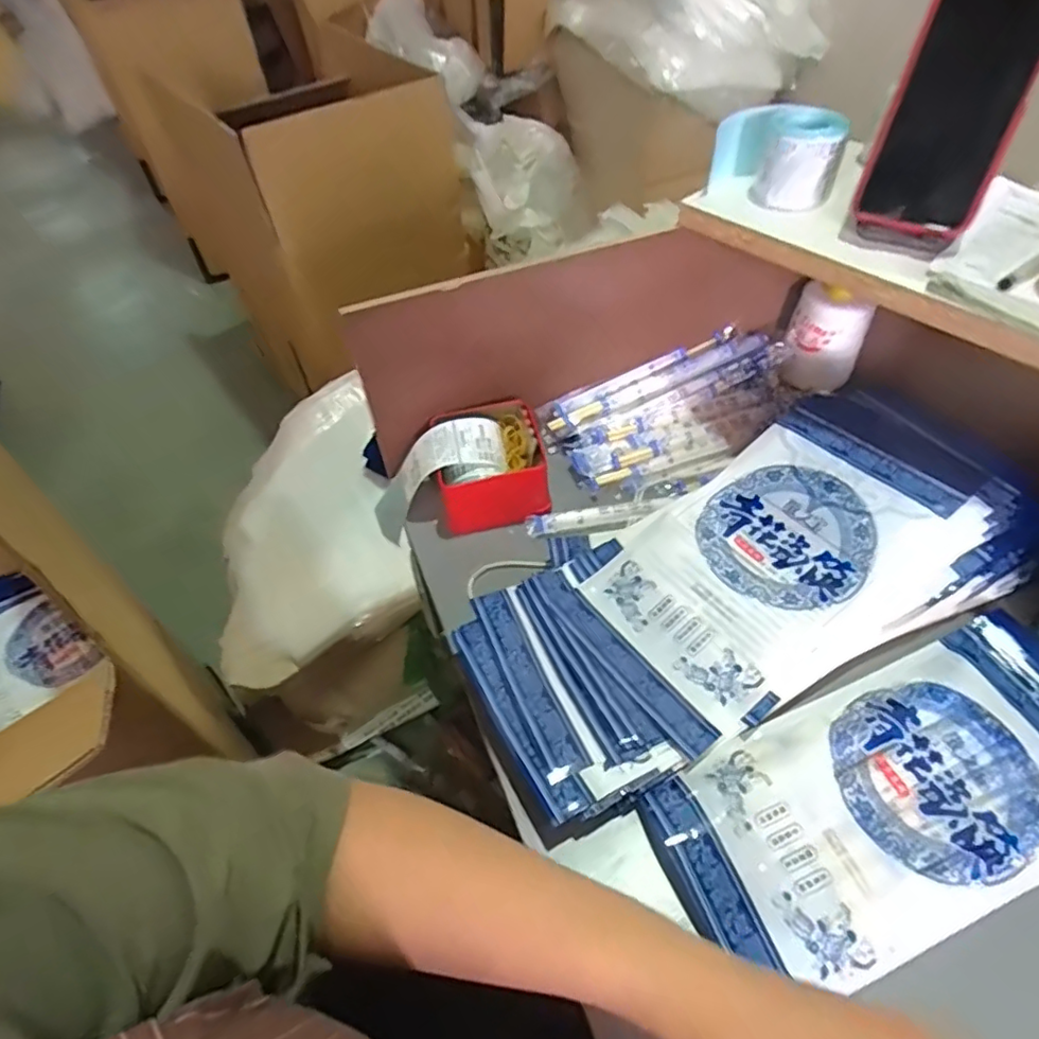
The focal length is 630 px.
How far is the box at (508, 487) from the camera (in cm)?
58.5
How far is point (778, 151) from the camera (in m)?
0.487
